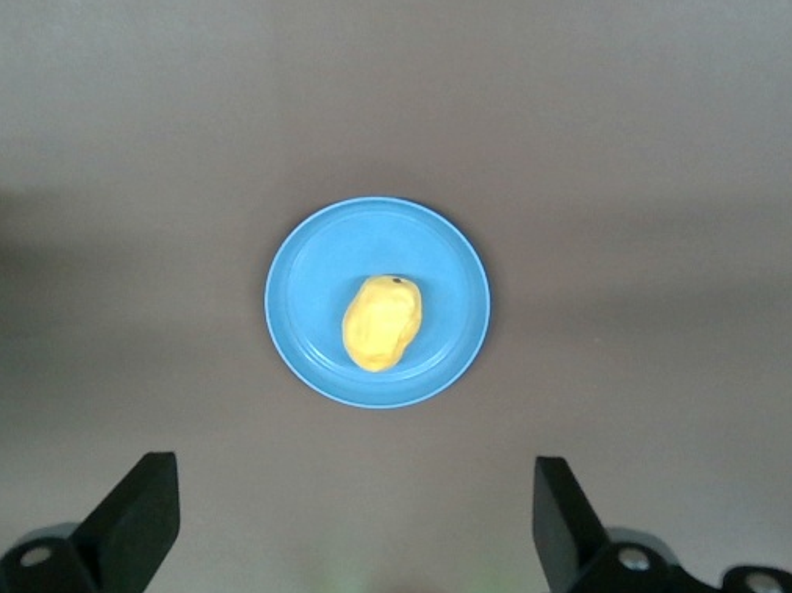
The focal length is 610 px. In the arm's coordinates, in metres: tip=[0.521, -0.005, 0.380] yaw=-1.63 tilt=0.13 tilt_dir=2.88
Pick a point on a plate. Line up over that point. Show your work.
Plate: at (360, 238)
Where the gripper would land: (395, 214)
Offset right in the picture ≈ -0.031 m
Offset up in the picture ≈ -0.022 m
Picture right, in the arm's axes = (cos(yaw), sin(yaw)) = (cos(-1.63), sin(-1.63)) = (-0.059, -0.998)
Picture up, in the arm's axes = (-sin(yaw), cos(yaw)) = (0.998, -0.059)
Move = offset right × picture right + offset up × picture up = -0.031 × (-0.059, -0.998) + (-0.022) × (0.998, -0.059) = (-0.020, 0.032) m
Target = tip + move = (0.521, -0.005) + (-0.020, 0.032) = (0.501, 0.027) m
Length of the move = √((-0.020)² + 0.032²) = 0.038 m
Already lined up (within 0.02 m)? 0.038 ≥ 0.02, so no
